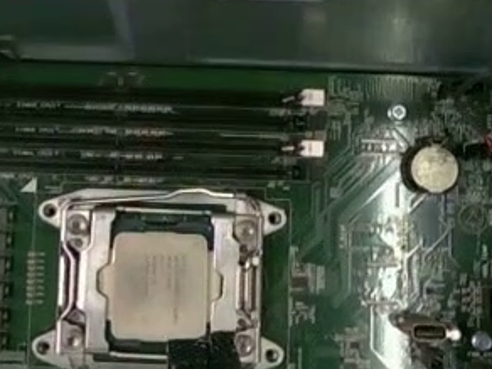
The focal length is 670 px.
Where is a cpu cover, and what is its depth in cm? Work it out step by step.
Position in the image: (74, 277)
Opposite edges: (160, 191), (160, 359)
Apparent span = 359 - 191 = 168 px
Actual span: about 6.7 cm
Distance from the camera = focal length * actual span / apparent span = 670 * 6.7 / 168 = 26.7 cm
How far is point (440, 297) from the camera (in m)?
0.278
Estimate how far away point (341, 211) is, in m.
0.281
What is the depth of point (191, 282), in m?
0.270
